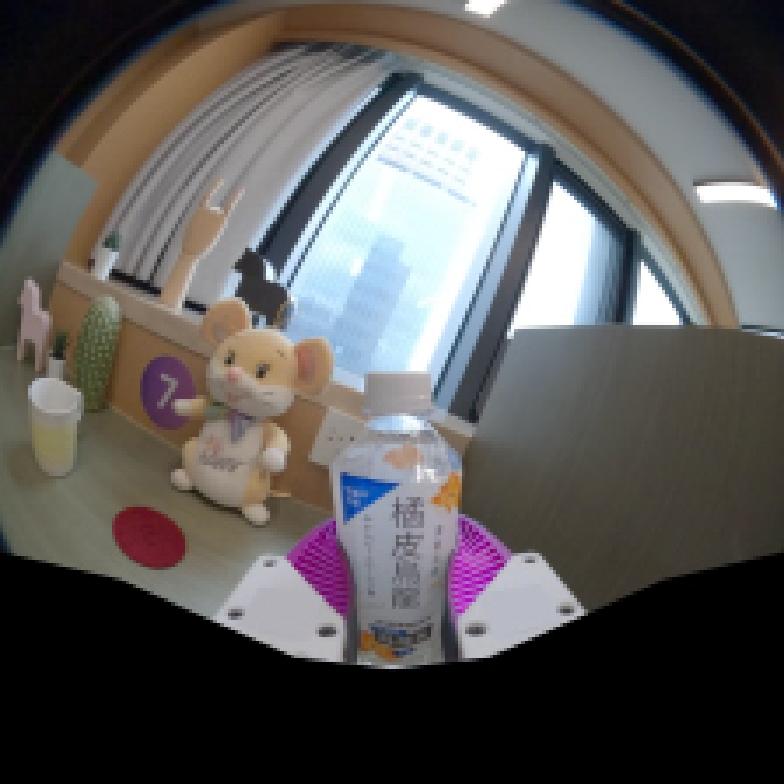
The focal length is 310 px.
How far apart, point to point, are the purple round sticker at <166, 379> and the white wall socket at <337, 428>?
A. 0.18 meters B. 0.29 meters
B. 0.29 meters

